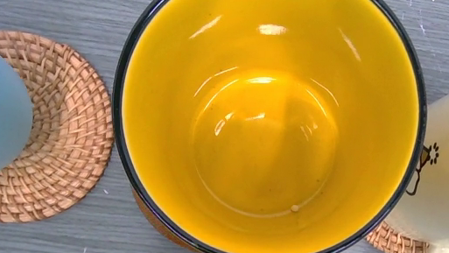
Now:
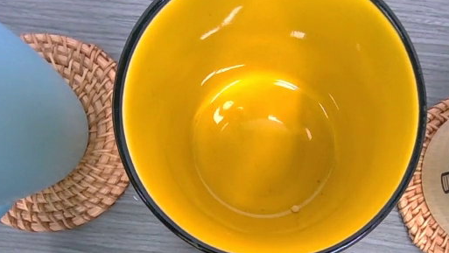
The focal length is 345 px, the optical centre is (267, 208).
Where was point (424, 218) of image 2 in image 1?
hidden
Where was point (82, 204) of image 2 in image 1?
[53, 196]
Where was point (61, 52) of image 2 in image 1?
[34, 51]
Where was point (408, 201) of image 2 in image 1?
hidden
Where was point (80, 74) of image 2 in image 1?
[53, 73]
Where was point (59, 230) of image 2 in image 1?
[29, 221]
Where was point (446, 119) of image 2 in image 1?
hidden
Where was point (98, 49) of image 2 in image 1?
[71, 49]
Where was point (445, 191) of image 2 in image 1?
hidden
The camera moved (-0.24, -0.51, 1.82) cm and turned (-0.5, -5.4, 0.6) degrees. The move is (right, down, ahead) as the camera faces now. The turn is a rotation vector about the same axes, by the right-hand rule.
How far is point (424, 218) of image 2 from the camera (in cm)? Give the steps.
Same point in image 1: hidden, so can't triangulate
Depth ~ 18.8 cm
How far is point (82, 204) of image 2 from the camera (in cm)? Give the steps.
Same point in image 1: (53, 196)
Lens distortion: small
With the camera's turn undone = (53, 196) rotated by (0.5, 5.4, -0.6) degrees = (95, 196)
Parallax in x = 95 - 82 = 13 px
Pixels from centre = 95 - 267 = -172 px
Depth = (focal length * move right - pixels from centre * move ahead) / parallax = (345 * (-0.24) - (-172) * 1.82) / 13 = (-82.8 - (-313.04)) / 13 = 230.24 / 13 = 17.7 cm
